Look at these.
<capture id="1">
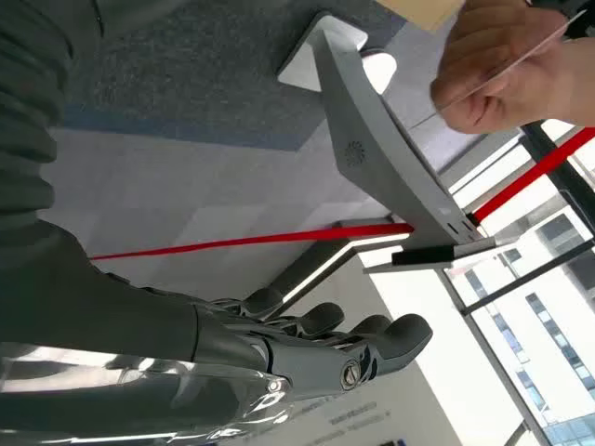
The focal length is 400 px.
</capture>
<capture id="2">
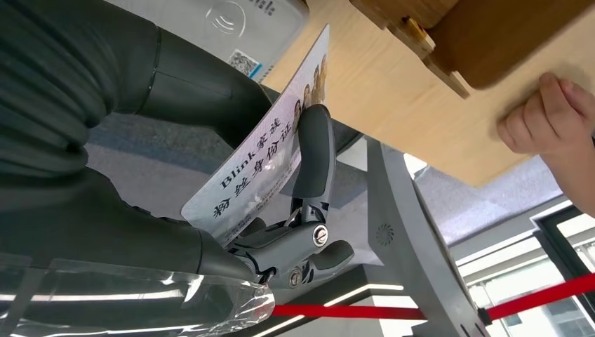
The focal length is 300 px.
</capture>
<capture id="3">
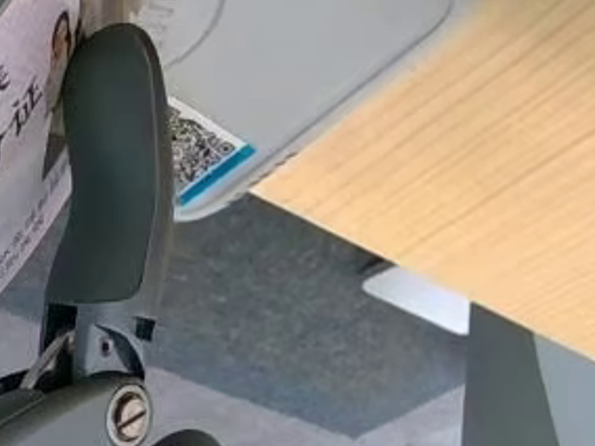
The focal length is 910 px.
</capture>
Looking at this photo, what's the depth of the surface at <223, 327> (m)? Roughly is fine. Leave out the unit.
1.7
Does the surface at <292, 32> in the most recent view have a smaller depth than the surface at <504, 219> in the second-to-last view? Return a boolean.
True
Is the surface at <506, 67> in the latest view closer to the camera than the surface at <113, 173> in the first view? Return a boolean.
True
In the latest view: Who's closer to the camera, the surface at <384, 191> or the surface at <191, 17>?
surface at <191, 17>
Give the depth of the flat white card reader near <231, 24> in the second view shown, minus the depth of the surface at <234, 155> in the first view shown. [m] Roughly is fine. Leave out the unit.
-1.8
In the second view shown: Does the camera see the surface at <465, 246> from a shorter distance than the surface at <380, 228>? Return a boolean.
False
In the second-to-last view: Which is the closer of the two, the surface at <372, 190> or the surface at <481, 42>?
surface at <481, 42>
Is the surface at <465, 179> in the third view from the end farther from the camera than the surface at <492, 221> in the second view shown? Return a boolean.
True
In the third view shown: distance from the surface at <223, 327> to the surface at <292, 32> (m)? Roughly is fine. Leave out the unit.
1.5
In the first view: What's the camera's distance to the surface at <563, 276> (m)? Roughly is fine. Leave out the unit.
3.1
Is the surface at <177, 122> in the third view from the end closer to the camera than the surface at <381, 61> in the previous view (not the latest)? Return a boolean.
False
